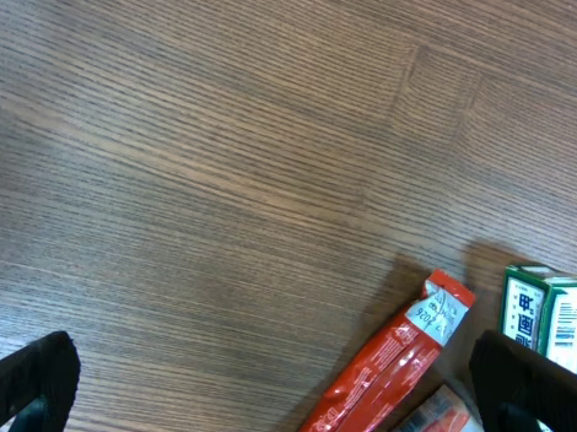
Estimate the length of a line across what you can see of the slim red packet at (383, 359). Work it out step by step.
Physical size ≈ 3.0 cm
Opposite edges: (366, 345), (414, 386)
Size in pixels = √((414 − 366)² + (386 − 345)²) = 63 px
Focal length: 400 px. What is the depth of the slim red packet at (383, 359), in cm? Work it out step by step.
Distance from the camera = focal length × physical size ÷ size in pixels = 400 × 3.0 ÷ 63 = 19.0 cm
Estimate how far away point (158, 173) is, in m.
0.18
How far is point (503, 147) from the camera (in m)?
0.21
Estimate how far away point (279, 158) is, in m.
0.19
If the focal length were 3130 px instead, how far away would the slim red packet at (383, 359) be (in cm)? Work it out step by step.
Distance from the camera = focal length × physical size ÷ size in pixels = 3130 × 3.0 ÷ 63 = 149.0 cm
